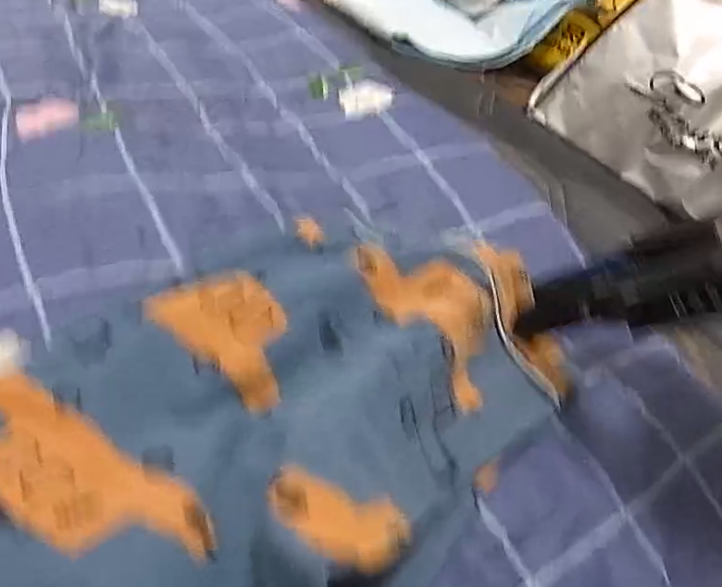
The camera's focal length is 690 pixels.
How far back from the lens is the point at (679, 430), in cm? The depth is 33.0 cm.
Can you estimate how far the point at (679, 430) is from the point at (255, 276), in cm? Looks like 22.6 cm.
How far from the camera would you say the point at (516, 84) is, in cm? Approximately 97.4 cm.
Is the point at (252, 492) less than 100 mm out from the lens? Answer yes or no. No
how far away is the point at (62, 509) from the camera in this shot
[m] About 0.183 m from the camera.
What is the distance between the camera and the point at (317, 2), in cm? I'd say 97.6 cm.
